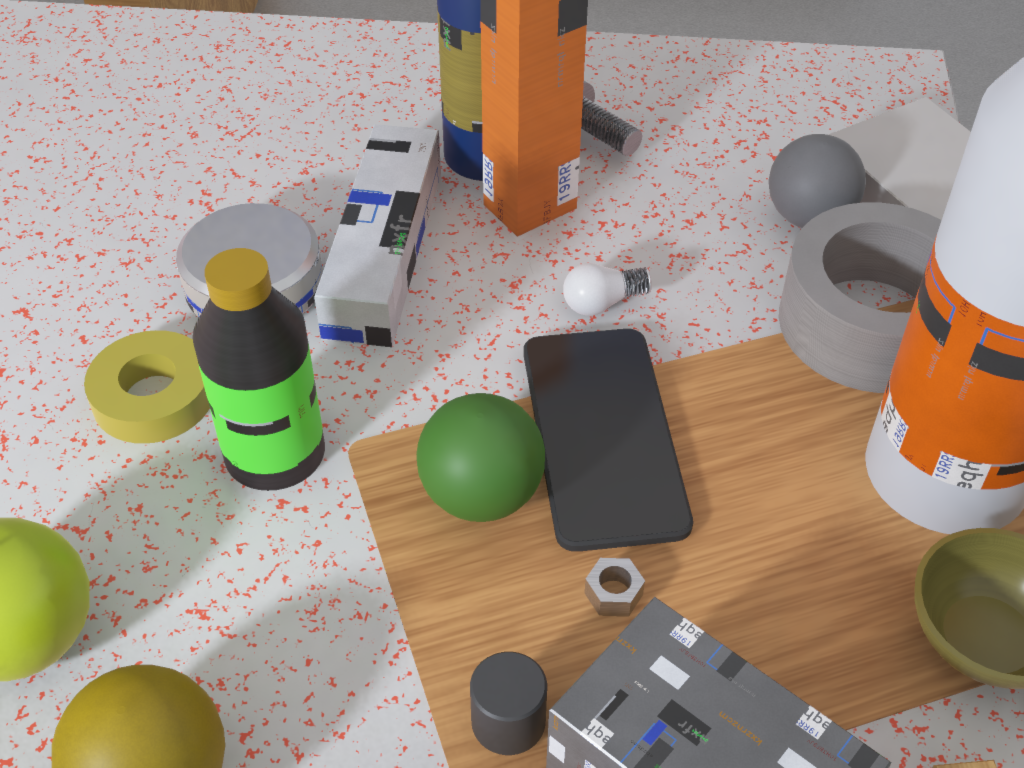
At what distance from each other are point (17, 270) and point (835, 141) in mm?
517

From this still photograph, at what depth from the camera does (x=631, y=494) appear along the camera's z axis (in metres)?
0.692

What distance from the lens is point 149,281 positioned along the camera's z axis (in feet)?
2.663

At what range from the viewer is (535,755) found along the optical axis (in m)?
0.603

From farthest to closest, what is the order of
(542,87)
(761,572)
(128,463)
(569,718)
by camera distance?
(542,87) → (128,463) → (761,572) → (569,718)

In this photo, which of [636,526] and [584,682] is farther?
[636,526]

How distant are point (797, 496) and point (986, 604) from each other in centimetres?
10.9

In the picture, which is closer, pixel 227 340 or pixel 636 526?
pixel 227 340

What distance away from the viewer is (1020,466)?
2.112ft

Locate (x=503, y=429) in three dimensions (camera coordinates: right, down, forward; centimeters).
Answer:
(-0.4, 2.3, 64.9)

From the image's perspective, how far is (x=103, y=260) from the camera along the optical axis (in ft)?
2.703

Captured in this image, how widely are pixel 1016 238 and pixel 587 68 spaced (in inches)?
18.85

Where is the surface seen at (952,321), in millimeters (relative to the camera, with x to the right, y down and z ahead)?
(201, -29, 595)

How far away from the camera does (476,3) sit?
776 millimetres

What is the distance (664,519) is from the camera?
0.681 meters

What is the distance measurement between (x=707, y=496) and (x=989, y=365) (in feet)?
0.558

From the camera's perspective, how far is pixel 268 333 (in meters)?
0.631
